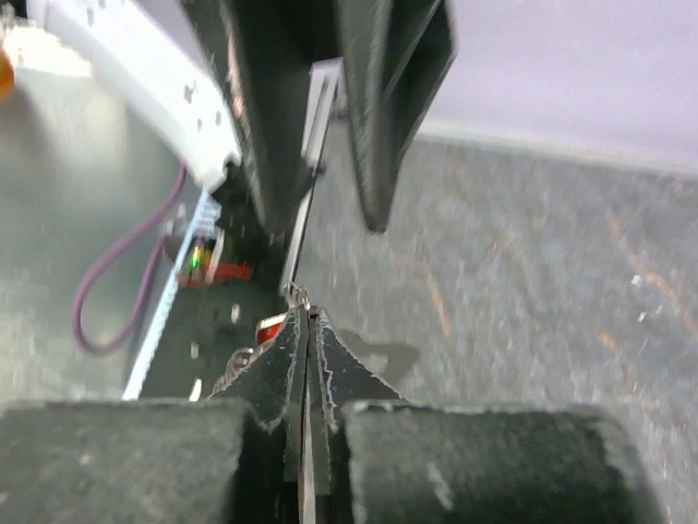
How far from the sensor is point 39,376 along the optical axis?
0.414 metres

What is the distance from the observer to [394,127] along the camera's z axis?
0.151 m

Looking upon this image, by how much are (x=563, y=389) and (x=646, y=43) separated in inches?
17.15

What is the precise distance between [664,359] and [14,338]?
2.128 ft

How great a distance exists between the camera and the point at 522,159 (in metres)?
0.645

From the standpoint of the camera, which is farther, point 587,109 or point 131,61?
point 587,109

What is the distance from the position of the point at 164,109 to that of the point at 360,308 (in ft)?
0.874

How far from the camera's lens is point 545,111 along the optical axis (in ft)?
2.264

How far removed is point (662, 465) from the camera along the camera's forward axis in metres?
0.443

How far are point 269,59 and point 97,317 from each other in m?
0.392

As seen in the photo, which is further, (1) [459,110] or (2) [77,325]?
(1) [459,110]

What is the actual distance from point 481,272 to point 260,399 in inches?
19.12

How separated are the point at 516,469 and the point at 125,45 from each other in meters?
0.405

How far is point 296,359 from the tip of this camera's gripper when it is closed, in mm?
48

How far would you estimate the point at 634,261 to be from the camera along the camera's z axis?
570mm

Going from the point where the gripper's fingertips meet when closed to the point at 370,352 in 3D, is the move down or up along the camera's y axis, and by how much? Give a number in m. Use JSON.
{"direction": "down", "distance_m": 0.072}

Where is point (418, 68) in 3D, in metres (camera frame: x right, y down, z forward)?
(0.024, -0.068, 0.168)

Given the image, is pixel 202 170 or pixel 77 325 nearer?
pixel 202 170

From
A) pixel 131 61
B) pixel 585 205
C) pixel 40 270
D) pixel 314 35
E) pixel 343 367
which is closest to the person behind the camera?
pixel 343 367

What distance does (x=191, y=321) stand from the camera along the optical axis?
45.9 cm

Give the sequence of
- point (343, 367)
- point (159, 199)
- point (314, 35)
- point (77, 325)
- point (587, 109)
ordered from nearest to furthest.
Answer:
point (343, 367) < point (314, 35) < point (77, 325) < point (159, 199) < point (587, 109)

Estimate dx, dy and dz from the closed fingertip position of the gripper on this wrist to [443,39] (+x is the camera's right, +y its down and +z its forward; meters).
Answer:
(0.046, -0.096, 0.021)

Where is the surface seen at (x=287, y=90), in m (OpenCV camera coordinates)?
(-0.022, -0.061, 0.166)

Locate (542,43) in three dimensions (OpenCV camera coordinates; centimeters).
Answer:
(24.2, -27.5, 61.1)

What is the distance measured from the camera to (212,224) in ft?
1.732

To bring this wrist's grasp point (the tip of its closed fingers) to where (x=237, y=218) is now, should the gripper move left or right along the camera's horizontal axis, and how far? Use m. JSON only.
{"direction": "left", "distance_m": 0.087}

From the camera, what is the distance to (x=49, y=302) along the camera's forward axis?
453mm
